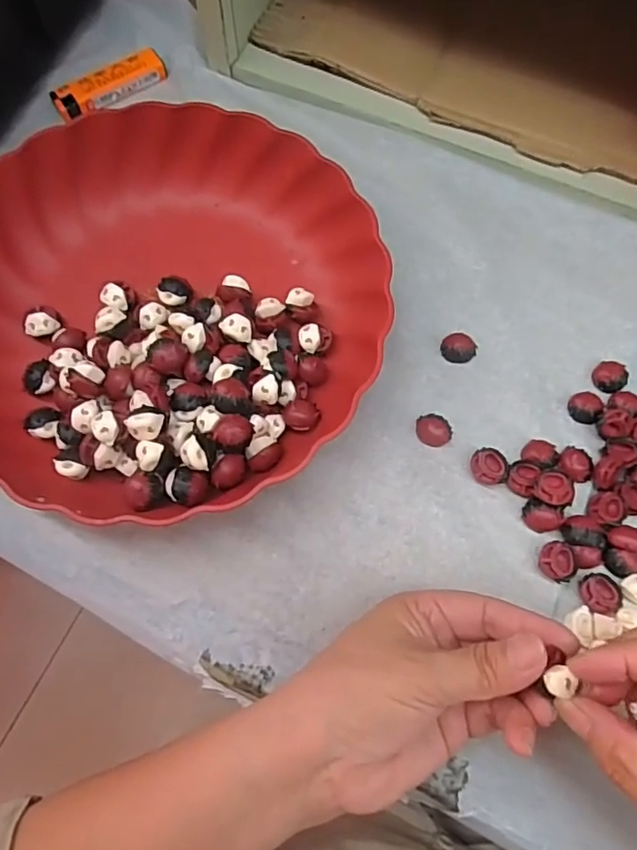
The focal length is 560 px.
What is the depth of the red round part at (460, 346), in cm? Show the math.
Edge pixels: (439, 347), (477, 347)
Actual span ≈ 2.3 cm
Apparent span = 477 − 439 = 38 px
Depth = focal length × actual span / apparent span = 560 × 2.3 / 38 = 33.9 cm
